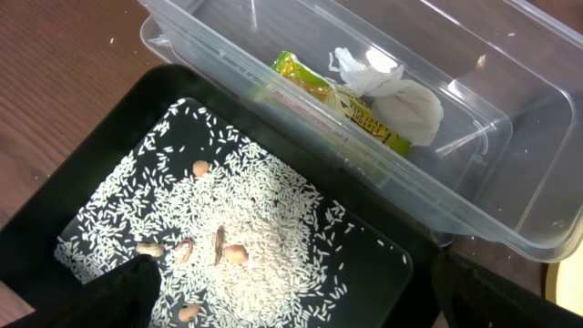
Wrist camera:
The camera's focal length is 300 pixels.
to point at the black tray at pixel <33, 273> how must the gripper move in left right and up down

Slide 0.185 m to the left and 0.090 m down.

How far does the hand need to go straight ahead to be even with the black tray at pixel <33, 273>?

I'd say 0.082 m.

